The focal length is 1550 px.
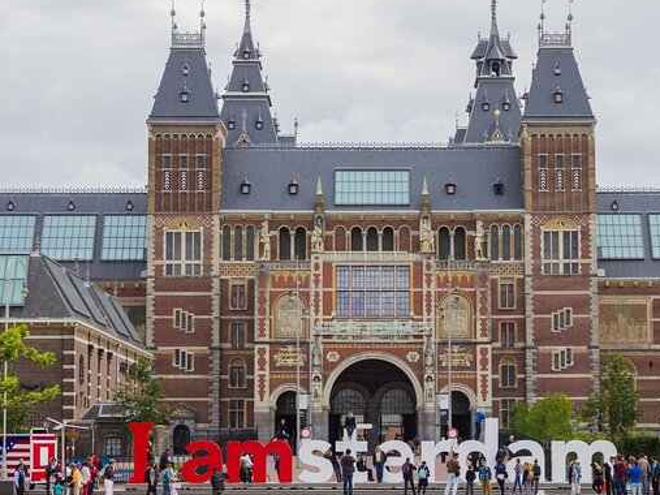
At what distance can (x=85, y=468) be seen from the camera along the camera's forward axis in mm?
55001

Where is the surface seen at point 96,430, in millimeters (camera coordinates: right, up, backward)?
(-11744, -9222, -78493)

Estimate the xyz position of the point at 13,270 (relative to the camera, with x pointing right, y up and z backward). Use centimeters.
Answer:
(-1561, -113, -7701)

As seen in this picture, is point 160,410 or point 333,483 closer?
point 333,483

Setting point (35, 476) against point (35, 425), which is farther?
point (35, 425)

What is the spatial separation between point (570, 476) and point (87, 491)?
17539mm

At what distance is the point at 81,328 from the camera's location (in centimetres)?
7828

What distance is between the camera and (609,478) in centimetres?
5690

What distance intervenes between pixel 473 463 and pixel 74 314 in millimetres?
25347

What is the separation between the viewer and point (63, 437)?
220ft

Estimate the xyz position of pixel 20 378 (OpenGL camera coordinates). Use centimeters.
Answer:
(-1515, -640, -7628)

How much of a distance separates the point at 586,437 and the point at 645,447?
4.74m

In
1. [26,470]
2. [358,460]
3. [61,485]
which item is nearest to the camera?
[61,485]

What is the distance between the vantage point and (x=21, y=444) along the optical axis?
60437 millimetres

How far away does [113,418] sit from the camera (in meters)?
78.2

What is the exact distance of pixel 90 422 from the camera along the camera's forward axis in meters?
77.7

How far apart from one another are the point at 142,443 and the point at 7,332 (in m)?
19.0

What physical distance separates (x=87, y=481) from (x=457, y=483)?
1412 centimetres

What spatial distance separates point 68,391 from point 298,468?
39.5 ft

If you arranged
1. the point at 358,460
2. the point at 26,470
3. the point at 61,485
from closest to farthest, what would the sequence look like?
the point at 61,485 < the point at 26,470 < the point at 358,460

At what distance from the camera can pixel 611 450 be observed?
60.7 meters

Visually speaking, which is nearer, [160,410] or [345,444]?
[345,444]

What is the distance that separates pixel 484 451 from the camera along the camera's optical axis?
63879 millimetres
